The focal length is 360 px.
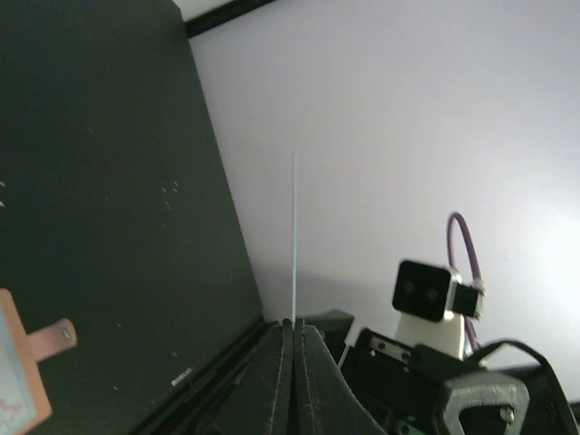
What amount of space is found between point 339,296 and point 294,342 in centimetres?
72.9

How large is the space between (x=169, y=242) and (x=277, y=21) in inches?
23.51

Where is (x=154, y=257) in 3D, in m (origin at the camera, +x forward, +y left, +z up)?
(0.457, 0.175, -0.048)

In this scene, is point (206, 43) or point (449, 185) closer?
point (449, 185)

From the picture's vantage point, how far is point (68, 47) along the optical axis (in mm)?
410

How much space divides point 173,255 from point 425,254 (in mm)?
511

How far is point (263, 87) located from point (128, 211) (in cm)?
50.8

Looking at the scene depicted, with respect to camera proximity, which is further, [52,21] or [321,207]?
[321,207]

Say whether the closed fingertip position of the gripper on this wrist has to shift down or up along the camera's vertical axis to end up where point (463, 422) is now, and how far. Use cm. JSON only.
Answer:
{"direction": "down", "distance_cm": 8.1}

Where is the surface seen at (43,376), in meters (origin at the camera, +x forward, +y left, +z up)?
(0.279, 0.196, -0.124)

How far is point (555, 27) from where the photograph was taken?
2.194ft

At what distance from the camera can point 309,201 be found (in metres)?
0.800

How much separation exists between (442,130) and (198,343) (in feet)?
2.009

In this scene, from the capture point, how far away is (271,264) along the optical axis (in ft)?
2.695

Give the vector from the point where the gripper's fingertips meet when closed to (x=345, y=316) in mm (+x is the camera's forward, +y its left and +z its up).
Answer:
(177, -41, -41)

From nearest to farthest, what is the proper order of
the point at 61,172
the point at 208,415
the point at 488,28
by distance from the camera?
the point at 61,172 → the point at 208,415 → the point at 488,28

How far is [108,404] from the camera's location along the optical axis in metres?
0.328

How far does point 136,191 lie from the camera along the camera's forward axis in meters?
0.458

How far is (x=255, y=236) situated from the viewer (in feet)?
2.718

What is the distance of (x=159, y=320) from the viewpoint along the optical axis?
431 mm

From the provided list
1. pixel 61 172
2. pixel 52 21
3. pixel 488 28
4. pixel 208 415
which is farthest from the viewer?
pixel 488 28

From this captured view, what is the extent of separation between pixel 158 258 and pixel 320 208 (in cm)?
41.6

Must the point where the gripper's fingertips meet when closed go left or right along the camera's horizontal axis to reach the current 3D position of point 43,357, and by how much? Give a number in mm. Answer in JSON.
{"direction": "left", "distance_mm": 197}

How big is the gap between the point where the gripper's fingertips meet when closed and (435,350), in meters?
0.184

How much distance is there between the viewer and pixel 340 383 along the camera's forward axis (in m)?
0.062

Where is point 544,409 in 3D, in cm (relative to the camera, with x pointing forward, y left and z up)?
(26.3, -18.9, -14.1)

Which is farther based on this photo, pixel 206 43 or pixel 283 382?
pixel 206 43
